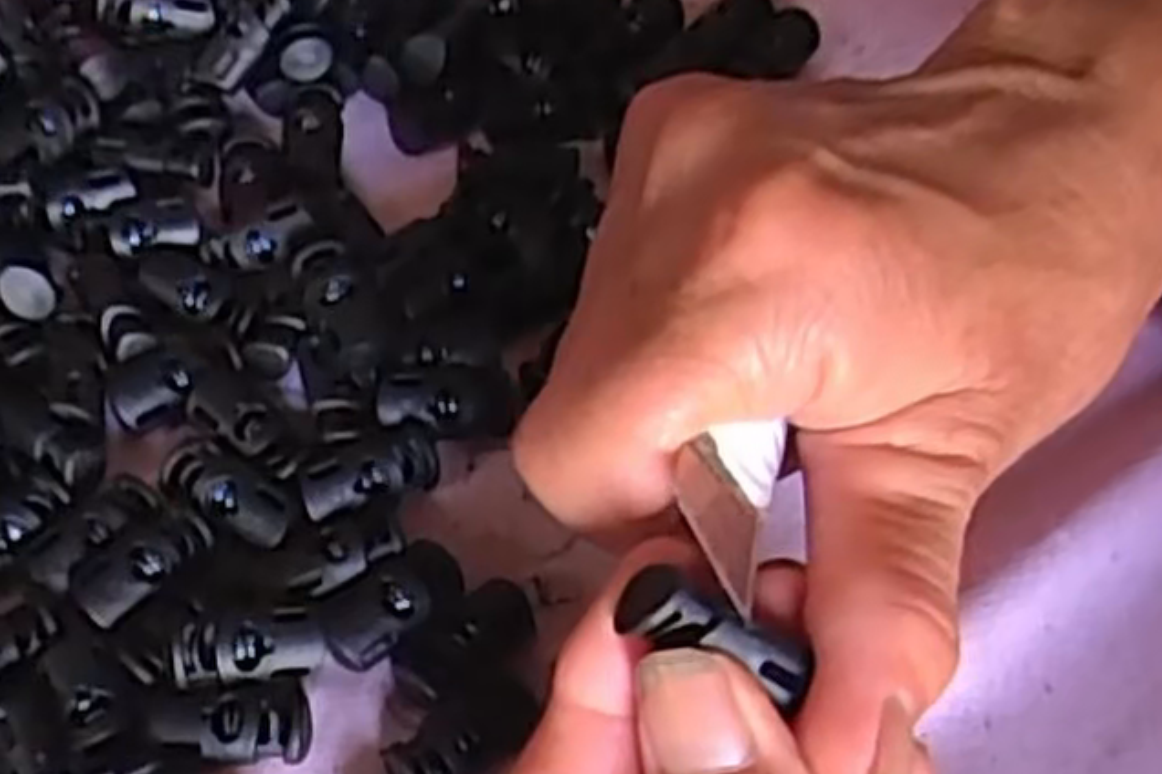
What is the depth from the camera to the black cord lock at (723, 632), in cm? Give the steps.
Opposite edges: (622, 590), (810, 683)
Physical size across the view ≈ 2.8 cm
Size in pixels = √((810 − 622)² + (683 − 590)²) = 210 px
Focal length ≈ 1350 px
Distance = focal length × physical size ÷ size in pixels = 1350 × 2.8 ÷ 210 = 18.0 cm
